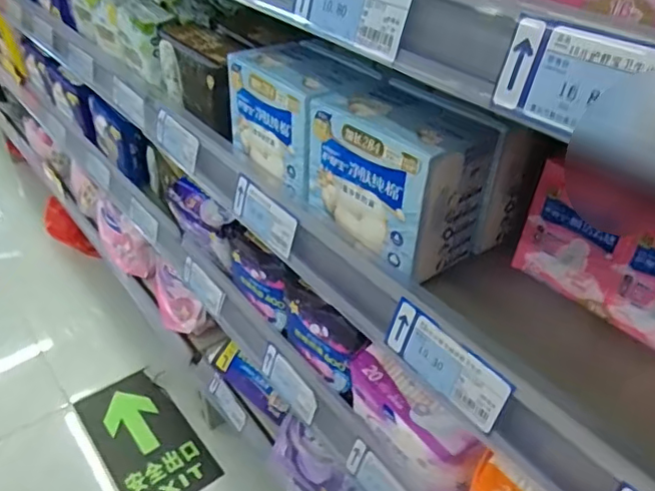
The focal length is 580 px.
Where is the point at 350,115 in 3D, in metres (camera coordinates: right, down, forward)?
(0.015, -0.089, 0.398)

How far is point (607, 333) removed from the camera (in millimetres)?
412

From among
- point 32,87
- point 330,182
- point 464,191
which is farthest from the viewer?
point 32,87

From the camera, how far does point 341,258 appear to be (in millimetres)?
447

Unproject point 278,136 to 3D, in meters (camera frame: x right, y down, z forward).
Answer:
(-0.039, -0.088, 0.468)

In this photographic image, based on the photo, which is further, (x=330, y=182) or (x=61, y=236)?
(x=61, y=236)

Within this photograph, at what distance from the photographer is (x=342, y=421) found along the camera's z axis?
0.552m

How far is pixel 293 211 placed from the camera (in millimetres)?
478

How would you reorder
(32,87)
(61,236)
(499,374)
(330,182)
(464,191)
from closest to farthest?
(499,374)
(464,191)
(330,182)
(32,87)
(61,236)

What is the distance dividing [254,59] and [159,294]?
58.4cm

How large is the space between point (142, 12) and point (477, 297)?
0.484 metres

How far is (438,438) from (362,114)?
241 mm

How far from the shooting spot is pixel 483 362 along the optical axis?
347 mm

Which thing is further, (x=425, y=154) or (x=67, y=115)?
(x=67, y=115)

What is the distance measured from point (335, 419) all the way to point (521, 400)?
0.871 feet

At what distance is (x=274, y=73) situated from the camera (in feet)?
1.498

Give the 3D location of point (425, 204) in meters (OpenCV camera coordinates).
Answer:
(0.063, -0.026, 0.373)

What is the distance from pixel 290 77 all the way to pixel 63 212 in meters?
1.087

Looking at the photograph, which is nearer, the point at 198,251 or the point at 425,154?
the point at 425,154

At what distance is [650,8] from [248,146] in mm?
359

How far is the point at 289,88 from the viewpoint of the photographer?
439mm

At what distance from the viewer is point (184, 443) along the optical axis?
981mm

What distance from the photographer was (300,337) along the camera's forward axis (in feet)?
1.889
